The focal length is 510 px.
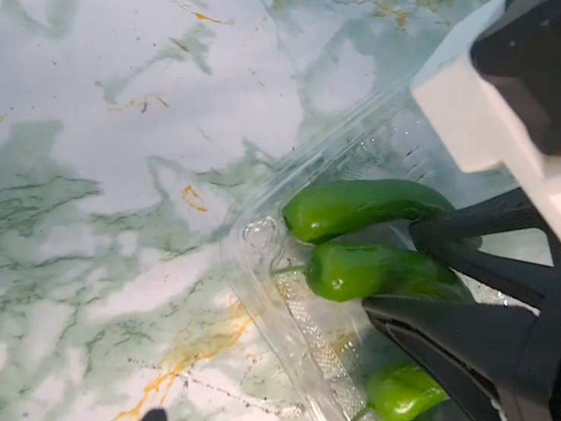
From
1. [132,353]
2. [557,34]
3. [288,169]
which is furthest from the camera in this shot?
[288,169]

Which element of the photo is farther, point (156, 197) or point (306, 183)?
point (306, 183)

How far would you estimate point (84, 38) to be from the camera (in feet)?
0.640

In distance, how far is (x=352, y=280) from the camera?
200mm

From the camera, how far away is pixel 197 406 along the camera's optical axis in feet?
0.659

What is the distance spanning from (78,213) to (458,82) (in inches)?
5.57

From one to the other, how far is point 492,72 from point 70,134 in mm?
151

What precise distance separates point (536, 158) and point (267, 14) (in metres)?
0.150

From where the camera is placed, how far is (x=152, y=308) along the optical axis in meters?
0.197

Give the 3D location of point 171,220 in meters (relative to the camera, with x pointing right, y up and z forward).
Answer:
(-0.042, -0.002, 0.202)

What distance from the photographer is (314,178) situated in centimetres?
22.7

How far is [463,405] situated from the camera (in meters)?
0.190

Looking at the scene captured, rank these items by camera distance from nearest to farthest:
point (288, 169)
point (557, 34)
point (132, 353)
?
point (557, 34), point (132, 353), point (288, 169)

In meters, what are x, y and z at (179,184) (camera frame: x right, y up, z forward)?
(-0.039, 0.011, 0.205)

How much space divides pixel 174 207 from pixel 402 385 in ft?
0.366

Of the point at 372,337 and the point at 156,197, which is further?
the point at 372,337

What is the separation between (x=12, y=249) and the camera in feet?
0.596

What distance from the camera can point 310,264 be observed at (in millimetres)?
210

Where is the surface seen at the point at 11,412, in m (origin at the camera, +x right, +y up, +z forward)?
(-0.088, -0.061, 0.179)

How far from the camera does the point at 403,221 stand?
234mm

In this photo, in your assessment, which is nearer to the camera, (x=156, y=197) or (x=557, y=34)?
(x=557, y=34)

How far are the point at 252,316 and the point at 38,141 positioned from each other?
0.103 m

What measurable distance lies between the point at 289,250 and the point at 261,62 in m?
0.078
